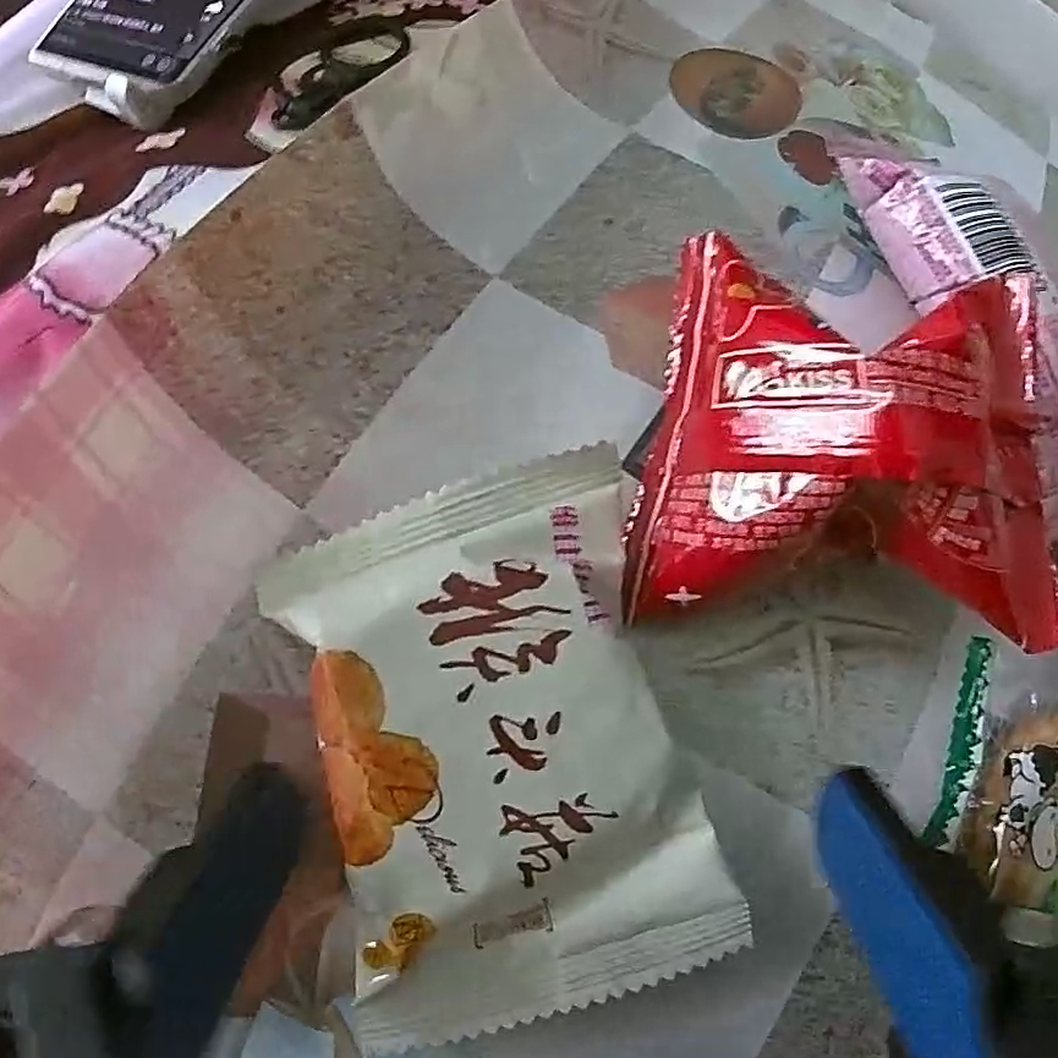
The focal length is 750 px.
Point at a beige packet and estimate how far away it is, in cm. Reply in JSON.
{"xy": [526, 834], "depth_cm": 10.7}
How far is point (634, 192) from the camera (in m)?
0.17
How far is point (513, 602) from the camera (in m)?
0.11
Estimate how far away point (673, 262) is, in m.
0.16
